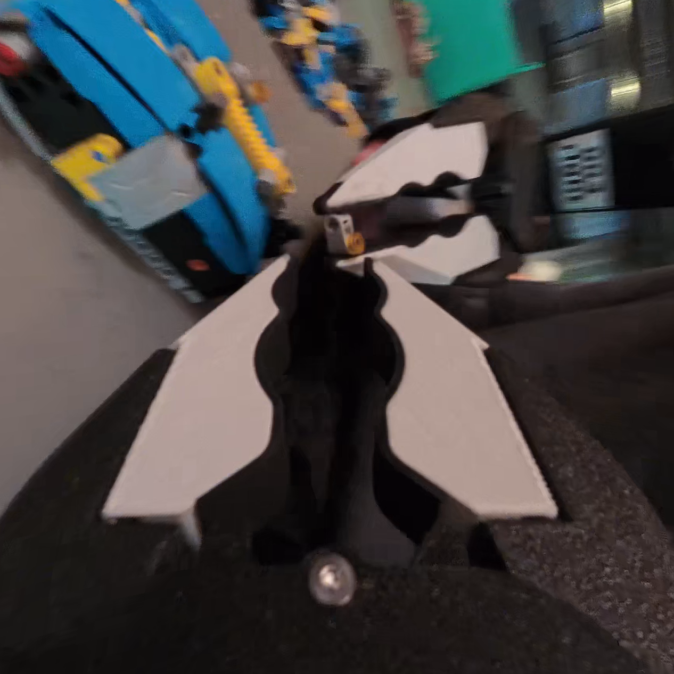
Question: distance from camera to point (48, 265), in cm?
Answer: 14.5 cm

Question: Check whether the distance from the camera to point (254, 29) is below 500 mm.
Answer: yes

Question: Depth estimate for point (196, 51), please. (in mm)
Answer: 145 mm

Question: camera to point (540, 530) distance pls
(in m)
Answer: 0.063 m

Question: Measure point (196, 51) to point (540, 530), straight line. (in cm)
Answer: 17.3 cm

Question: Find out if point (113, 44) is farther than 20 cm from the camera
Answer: no

